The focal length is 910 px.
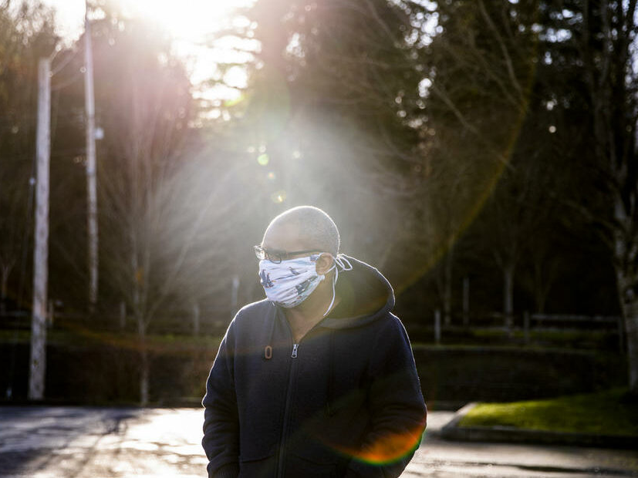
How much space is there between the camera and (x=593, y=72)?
1501cm

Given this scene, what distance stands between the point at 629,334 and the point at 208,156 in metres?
19.4

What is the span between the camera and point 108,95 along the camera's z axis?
39175 millimetres

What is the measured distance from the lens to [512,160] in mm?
16824

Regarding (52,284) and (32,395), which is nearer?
(32,395)

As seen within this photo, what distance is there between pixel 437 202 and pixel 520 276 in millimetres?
13616

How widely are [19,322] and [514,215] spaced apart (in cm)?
1964

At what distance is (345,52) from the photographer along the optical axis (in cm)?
1904

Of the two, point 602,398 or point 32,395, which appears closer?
point 602,398

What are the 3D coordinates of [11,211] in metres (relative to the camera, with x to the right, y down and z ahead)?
(-12.33, -1.10, 36.40)

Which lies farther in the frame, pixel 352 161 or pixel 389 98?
pixel 352 161

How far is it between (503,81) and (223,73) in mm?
13762

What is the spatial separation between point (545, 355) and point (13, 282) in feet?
74.9

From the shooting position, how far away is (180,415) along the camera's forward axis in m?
15.8

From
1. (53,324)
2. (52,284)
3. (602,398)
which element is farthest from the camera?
(52,284)

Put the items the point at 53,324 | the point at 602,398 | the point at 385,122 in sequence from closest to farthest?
the point at 602,398
the point at 385,122
the point at 53,324

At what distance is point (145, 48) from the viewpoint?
26.2m

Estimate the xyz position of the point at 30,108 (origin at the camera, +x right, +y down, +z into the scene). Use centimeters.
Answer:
(-1304, -591, 4096)

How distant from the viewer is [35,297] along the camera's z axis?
2329 cm

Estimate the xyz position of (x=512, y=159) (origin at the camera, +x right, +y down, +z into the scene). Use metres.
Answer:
(3.55, -1.45, 16.76)

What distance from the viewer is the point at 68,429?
13288 mm

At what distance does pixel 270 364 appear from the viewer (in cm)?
330

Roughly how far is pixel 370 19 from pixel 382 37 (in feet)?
6.63
